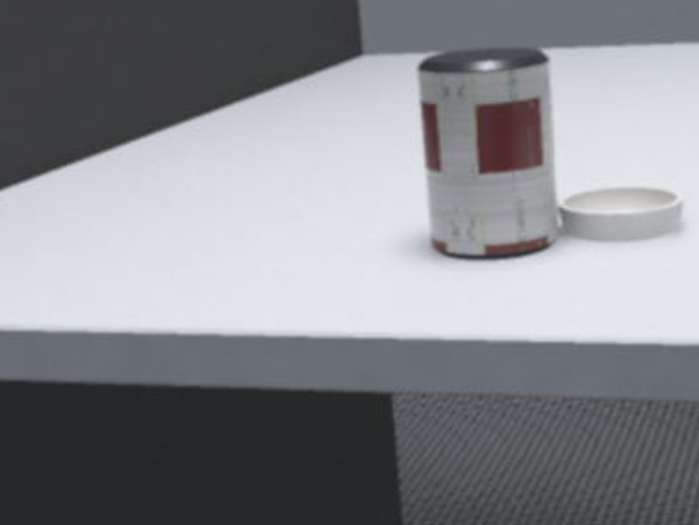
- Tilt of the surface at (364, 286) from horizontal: 0 deg
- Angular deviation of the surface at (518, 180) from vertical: 0 deg
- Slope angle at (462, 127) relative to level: 90 deg
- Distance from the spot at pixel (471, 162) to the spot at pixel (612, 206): 13 centimeters
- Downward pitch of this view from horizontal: 14 deg
